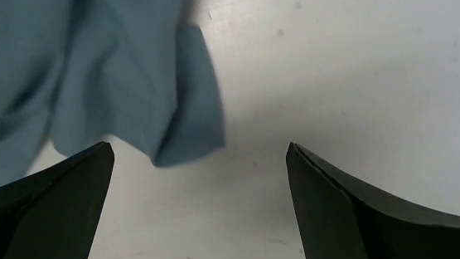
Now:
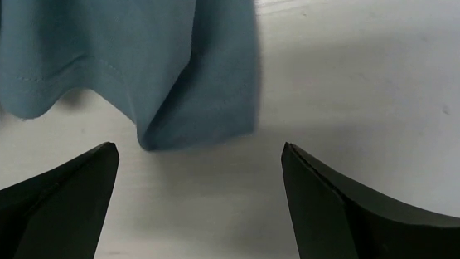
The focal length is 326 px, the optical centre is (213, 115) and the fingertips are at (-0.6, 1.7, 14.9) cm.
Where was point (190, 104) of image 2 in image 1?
[181, 133]
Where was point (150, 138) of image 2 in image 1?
[160, 159]
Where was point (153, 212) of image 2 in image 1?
[166, 214]
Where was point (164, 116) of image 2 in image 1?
[166, 144]
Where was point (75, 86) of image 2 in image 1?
[104, 135]
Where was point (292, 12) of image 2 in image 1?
[235, 67]
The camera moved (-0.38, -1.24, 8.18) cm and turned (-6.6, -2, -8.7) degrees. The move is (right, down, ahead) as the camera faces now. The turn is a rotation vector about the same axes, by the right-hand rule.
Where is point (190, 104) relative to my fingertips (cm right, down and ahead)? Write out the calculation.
In image 1: (181, 133)
Lens distortion: small
Without the rotation = (181, 133) rotated by (6.6, 2, 8.7) degrees = (193, 91)
Shift in y = 91 − 104 = -13 px
Pixels from centre = 91 − 115 = -24 px
Depth = (focal length × move down − pixels from centre × move ahead) / shift = (326 × (-1.24) − (-24) × 8.18) / (-13) = (-404.24 − (-196.32)) / (-13) = -207.92 / (-13) = 16.0 cm
Right of the camera = (x − centre x) × depth / focal length = (190 − 213) × 16.0 / 326 = -1.1 cm
Down from the camera = (y − centre y) × depth / focal length = (104 − 115) × 16.0 / 326 = -0.5 cm
Offset = (right, down, depth) − fingertips = (-1.1, -0.5, 16.0) − (-0.6, 1.7, 14.9) = (-0.5, -2.2, 1.1) cm
Between the fingers? no
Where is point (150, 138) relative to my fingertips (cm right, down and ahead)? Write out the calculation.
In image 1: (160, 159)
Lens distortion: small
Without the rotation = (160, 159) rotated by (6.6, 2, 8.7) degrees = (169, 114)
Shift in y = 114 − 138 = -24 px
Pixels from centre = 114 − 115 = -1 px
Depth = (focal length × move down − pixels from centre × move ahead) / shift = (326 × (-1.24) − (-1) × 8.18) / (-24) = (-404.24 − (-8.18)) / (-24) = -396.06 / (-24) = 16.5 cm
Right of the camera = (x − centre x) × depth / focal length = (150 − 213) × 16.5 / 326 = -3.2 cm
Down from the camera = (y − centre y) × depth / focal length = (138 − 115) × 16.5 / 326 = 1.2 cm
Offset = (right, down, depth) − fingertips = (-3.2, 1.2, 16.5) − (-0.6, 1.7, 14.9) = (-2.6, -0.5, 1.6) cm
Between the fingers? maybe
